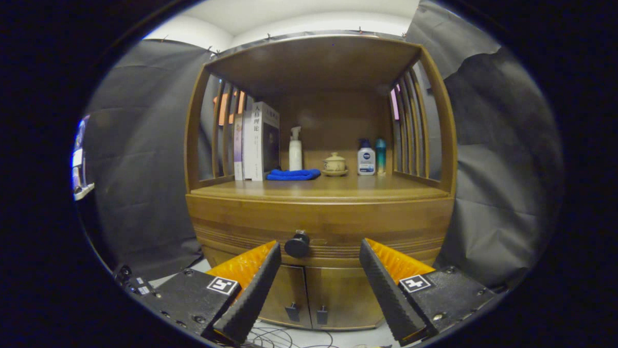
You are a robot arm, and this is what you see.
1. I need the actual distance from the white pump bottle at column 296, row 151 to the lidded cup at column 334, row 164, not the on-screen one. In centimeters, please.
Approximately 14.4 centimeters.
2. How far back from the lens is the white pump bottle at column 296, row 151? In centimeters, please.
Approximately 56.4 centimeters.
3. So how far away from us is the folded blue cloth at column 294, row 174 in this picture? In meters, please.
Approximately 0.471 meters.
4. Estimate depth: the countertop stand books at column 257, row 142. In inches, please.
Approximately 18.1 inches.
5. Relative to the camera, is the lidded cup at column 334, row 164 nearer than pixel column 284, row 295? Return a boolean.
False
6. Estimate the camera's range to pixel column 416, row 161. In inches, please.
Approximately 14.0 inches.
